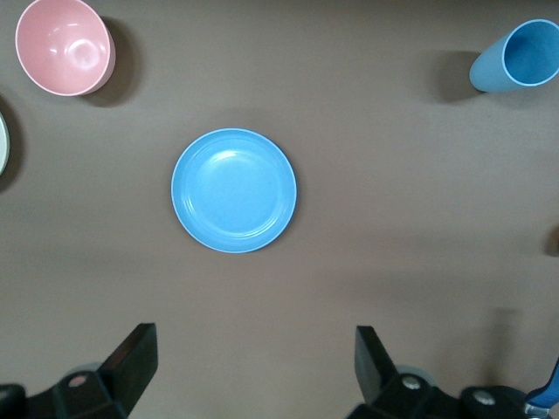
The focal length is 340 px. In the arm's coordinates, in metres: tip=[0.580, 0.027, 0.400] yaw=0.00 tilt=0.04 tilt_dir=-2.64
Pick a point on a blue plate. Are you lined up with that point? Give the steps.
Blue plate: pixel (233, 187)
Going straight down, the gripper lands at: (281, 215)
Error right in the picture ≈ -0.078 m
Error up in the picture ≈ 0.046 m
Picture right, in the arm's axes = (cos(yaw), sin(yaw)) = (cos(0.00), sin(0.00)) = (1.000, 0.000)
Picture up, in the arm's axes = (-sin(yaw), cos(yaw)) = (0.000, 1.000)
Move = error right · picture right + error up · picture up = -0.078 · (1.000, 0.000) + 0.046 · (0.000, 1.000) = (-0.078, 0.046) m
New position = tip + move = (0.580, 0.027) + (-0.078, 0.046) = (0.502, 0.073) m
Length of the move = √((-0.078)² + 0.046²) = 0.091 m
Lined up (within 0.02 m)? 0.091 ≥ 0.02, so no
